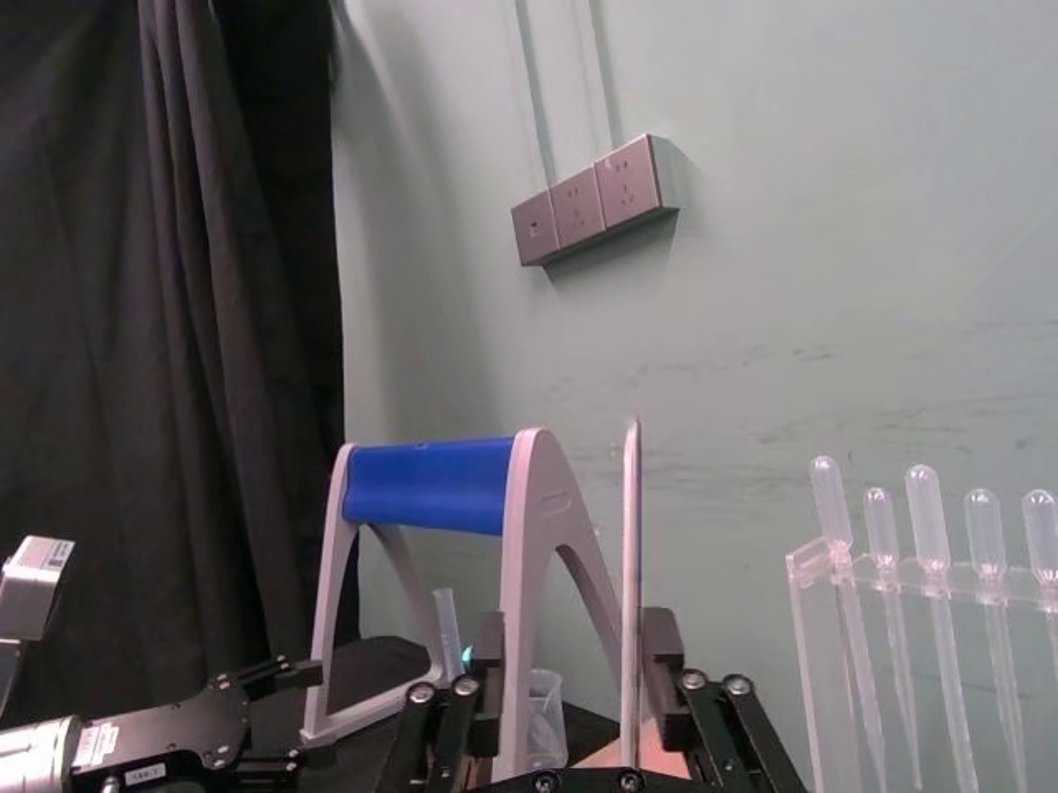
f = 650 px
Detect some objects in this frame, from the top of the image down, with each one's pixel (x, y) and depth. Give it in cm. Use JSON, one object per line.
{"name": "black curtain", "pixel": [171, 336], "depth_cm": 105.7}
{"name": "clear plastic pipette", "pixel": [825, 476], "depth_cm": 34.6}
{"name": "clear plastic tube", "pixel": [825, 476], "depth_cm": 34.6}
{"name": "blue roll holder", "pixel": [521, 491], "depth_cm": 42.5}
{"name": "clear plastic pipette", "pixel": [982, 508], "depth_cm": 29.6}
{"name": "clear plastic tube", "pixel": [982, 508], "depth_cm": 29.6}
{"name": "clear plastic pipette", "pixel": [883, 542], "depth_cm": 33.7}
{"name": "clear plastic tube", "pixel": [883, 542], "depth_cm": 33.7}
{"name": "clear plastic pipette", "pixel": [933, 552], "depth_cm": 31.9}
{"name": "clear plastic tube", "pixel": [933, 552], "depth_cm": 31.9}
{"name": "clear acrylic rack", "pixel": [928, 643], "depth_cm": 59.0}
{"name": "clear plastic tube", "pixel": [452, 651], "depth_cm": 59.8}
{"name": "clear plastic tube", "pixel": [954, 706], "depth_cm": 32.0}
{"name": "clear plastic cup", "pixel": [546, 722], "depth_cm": 50.6}

